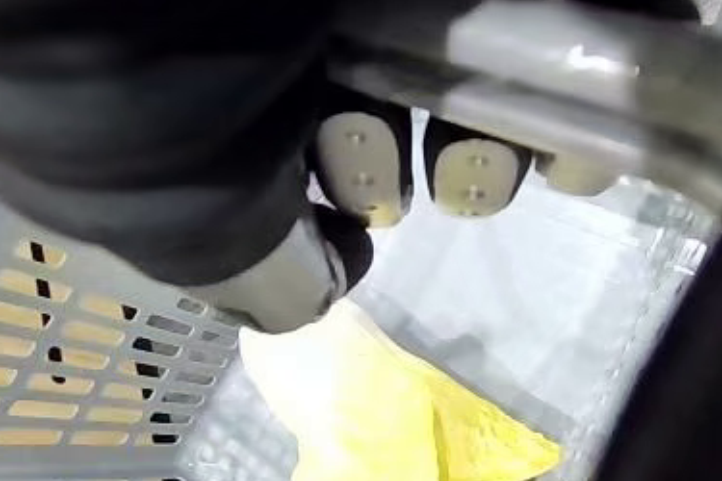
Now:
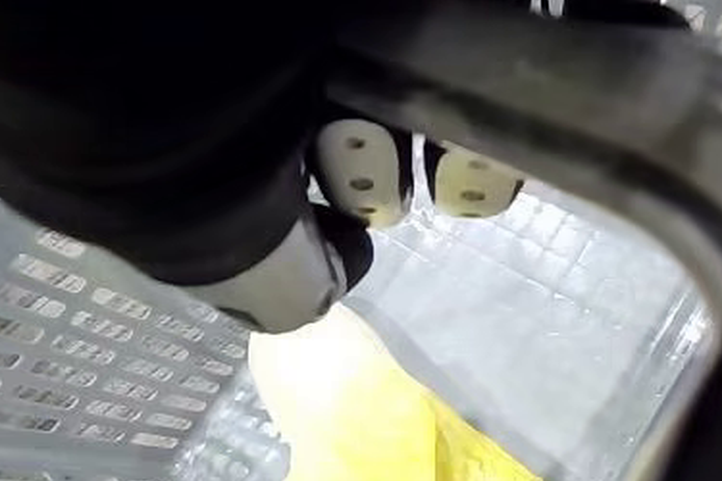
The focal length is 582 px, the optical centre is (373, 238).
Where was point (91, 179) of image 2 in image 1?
on the gripper
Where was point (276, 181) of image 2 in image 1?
on the gripper
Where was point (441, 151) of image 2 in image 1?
on the gripper
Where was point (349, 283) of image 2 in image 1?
on the gripper
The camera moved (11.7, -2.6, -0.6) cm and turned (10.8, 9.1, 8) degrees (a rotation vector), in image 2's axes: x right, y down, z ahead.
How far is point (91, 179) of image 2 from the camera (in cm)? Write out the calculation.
In image 1: it moves with the camera, so can't triangulate
Depth by eye ≈ 6.4 cm
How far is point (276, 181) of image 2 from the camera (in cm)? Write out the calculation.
In image 1: it moves with the camera, so can't triangulate
Depth by eye ≈ 7.7 cm
